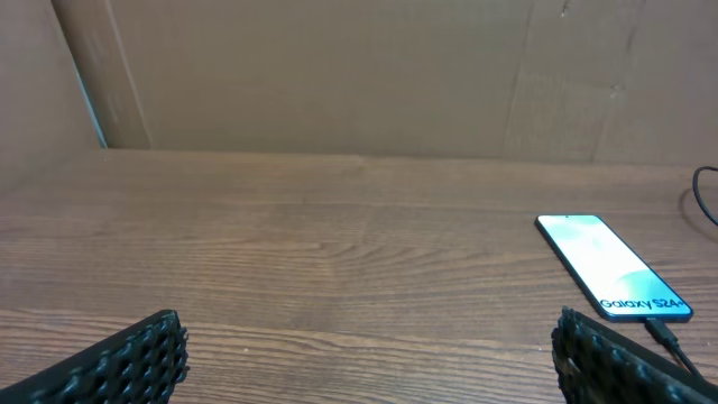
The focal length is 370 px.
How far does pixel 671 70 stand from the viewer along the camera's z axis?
0.52 metres

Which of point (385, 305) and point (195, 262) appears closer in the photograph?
point (385, 305)

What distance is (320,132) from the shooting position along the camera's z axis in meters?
0.63

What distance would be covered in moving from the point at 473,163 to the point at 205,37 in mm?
472

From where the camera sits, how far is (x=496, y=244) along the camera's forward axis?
403 millimetres

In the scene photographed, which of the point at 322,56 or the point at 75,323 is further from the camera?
the point at 322,56

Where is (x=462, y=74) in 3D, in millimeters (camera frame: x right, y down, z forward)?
(156, -193, 550)

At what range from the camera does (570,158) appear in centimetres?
59.7

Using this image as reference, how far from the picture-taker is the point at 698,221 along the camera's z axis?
438mm

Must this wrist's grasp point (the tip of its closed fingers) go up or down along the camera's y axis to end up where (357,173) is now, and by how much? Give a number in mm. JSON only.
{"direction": "up", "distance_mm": 79}

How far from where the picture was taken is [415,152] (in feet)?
2.04

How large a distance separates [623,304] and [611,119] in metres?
0.36

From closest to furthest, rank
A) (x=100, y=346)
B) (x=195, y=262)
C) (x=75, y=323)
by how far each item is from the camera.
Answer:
(x=100, y=346), (x=75, y=323), (x=195, y=262)

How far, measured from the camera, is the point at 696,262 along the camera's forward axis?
0.37 m

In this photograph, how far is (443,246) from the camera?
40.0 centimetres

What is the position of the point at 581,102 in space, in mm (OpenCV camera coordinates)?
(337, -152, 550)

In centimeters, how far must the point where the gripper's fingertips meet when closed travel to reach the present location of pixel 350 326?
22.4

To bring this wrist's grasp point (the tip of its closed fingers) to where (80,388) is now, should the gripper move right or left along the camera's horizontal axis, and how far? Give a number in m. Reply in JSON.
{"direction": "left", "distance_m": 0.046}

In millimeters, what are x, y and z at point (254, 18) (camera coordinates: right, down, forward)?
(-160, -278, 547)

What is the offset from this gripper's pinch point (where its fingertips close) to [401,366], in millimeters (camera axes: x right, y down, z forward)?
(32, 89, 178)

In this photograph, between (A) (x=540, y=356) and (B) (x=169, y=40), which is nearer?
(A) (x=540, y=356)

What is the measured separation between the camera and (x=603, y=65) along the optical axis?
1.709 feet

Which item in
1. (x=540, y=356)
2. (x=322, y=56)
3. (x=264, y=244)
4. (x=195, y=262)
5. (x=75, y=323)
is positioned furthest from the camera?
(x=322, y=56)

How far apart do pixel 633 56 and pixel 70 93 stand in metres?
0.91

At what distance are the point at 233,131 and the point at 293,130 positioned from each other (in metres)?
0.11

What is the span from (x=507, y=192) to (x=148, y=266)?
0.45 metres

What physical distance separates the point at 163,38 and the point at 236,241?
1.293 feet
